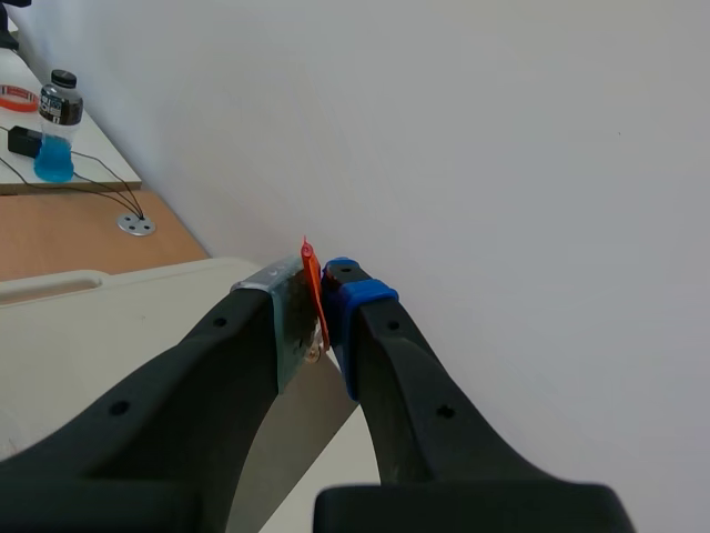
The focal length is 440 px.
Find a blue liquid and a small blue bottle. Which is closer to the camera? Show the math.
Blue liquid: at (52, 163), depth ≈ 88.5 cm
Small blue bottle: at (60, 99), depth ≈ 79.9 cm
Compare the depths: 79.9 < 88.5
Answer: small blue bottle
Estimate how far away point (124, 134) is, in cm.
107.1
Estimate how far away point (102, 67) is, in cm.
107.8
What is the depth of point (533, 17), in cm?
49.7
